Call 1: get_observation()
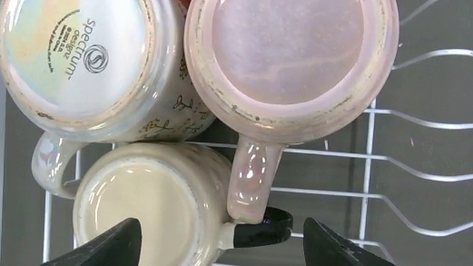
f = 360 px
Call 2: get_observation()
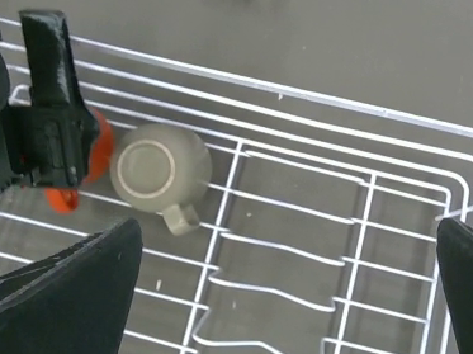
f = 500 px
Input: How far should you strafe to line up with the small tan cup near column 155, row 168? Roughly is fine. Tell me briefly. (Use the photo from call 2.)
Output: About 93 mm to the left.
